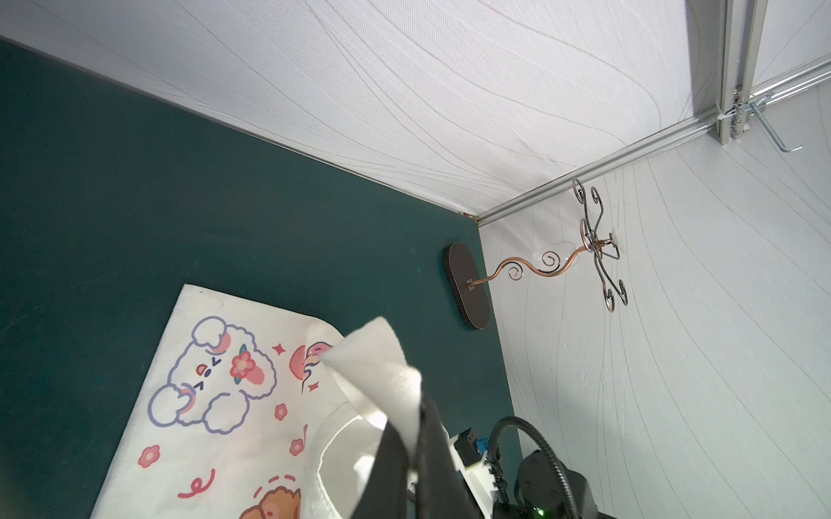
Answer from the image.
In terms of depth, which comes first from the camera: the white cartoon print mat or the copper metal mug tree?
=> white cartoon print mat
